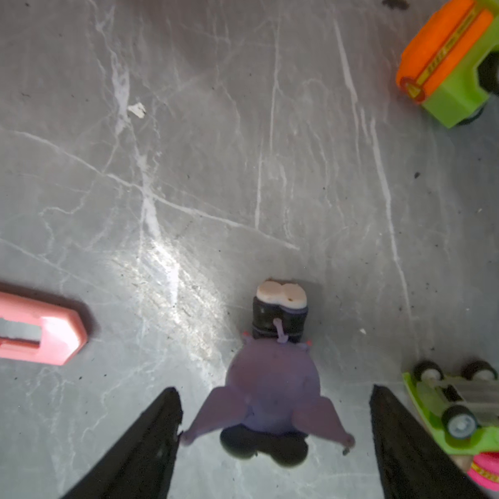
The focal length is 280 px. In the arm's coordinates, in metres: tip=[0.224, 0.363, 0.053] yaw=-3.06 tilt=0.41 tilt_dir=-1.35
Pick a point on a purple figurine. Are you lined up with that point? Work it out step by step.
Purple figurine: pixel (268, 408)
Spot straight below the gripper: (271, 397)
Error right in the picture ≈ -0.001 m
Error up in the picture ≈ -0.003 m
Picture right, in the arm's axes = (cos(yaw), sin(yaw)) = (cos(-3.06), sin(-3.06)) = (-0.997, -0.082)
Picture up, in the arm's axes = (-sin(yaw), cos(yaw)) = (0.082, -0.997)
Move = error right × picture right + error up × picture up = -0.001 × (-0.997, -0.082) + (-0.003) × (0.082, -0.997) = (0.001, 0.003) m
Target = tip + move = (0.224, 0.363) + (0.001, 0.003) = (0.225, 0.366) m
Length of the move = √(0.001² + 0.003²) = 0.003 m
Lined up (within 0.02 m)? 0.003 < 0.02, so yes
